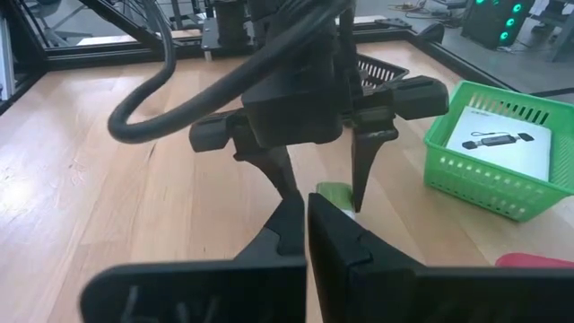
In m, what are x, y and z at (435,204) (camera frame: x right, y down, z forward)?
(0.145, 0.042, 0.282)

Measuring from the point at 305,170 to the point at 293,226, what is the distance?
9.57 inches

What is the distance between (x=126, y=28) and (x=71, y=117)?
0.670 ft

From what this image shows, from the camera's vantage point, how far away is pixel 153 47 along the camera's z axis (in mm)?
542

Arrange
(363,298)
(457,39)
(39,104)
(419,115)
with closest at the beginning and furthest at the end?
(363,298) < (419,115) < (39,104) < (457,39)

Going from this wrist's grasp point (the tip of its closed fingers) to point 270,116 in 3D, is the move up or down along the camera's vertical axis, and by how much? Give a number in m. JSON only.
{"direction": "up", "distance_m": 0.042}

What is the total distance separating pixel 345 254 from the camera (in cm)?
6.8

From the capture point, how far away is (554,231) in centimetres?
25.5

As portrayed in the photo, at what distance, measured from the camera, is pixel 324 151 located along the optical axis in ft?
1.128

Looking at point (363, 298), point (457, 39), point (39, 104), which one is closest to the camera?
point (363, 298)

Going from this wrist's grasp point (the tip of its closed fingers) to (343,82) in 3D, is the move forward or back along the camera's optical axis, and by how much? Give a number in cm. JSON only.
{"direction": "forward", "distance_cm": 3.9}

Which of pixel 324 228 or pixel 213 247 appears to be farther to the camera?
pixel 213 247

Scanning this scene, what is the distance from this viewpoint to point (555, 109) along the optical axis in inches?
12.12

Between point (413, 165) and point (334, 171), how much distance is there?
0.291 feet

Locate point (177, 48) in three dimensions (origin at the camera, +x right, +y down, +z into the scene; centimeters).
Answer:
(-20.6, -21.4, 54.9)

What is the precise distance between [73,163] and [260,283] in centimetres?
38.0

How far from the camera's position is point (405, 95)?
0.628ft

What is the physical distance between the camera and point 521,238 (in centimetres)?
25.1

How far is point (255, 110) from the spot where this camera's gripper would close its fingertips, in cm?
6.6

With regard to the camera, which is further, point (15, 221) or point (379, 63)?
point (379, 63)

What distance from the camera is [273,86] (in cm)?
14.9

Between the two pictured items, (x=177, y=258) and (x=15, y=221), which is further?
(x=15, y=221)

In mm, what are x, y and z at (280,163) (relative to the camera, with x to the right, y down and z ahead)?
(-4, 2, 228)

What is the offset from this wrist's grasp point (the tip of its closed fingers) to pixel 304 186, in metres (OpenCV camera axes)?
(0.009, 0.007, 0.192)

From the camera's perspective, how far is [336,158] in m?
0.333

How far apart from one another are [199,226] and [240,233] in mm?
39

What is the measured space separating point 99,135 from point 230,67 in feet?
0.829
